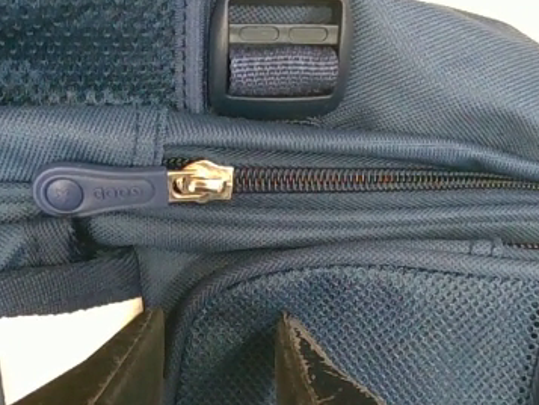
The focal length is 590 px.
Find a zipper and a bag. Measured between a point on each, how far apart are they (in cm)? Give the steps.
Zipper: at (68, 189), depth: about 13.5 cm
Bag: at (79, 65), depth: about 13.9 cm
Difference across the image: about 3.0 cm
Depth difference = 13.9 - 13.5 = 0.4 cm
Distance = sqrt(difference across the image^2 + depth difference^2) = sqrt(3.0^2 + 0.4^2) = 3.0 cm
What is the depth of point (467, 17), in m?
0.163
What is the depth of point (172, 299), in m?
0.148
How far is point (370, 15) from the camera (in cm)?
15.0
